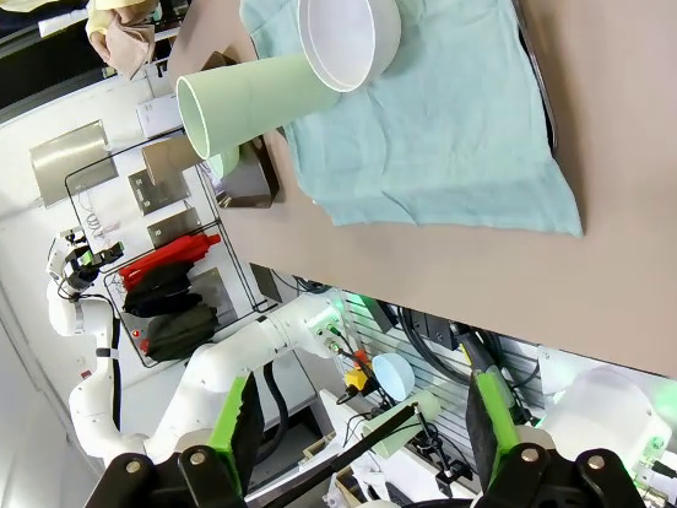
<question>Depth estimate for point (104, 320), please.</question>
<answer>1.082 meters or so.</answer>
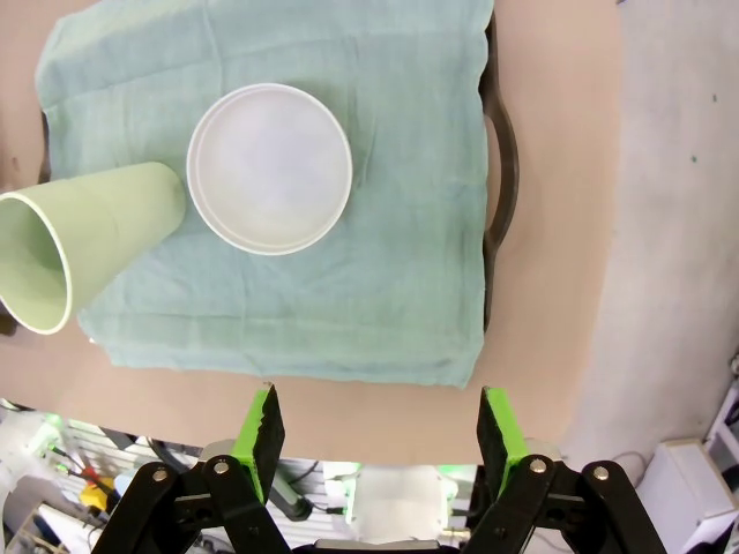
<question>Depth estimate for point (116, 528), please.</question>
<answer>0.072 meters or so.</answer>
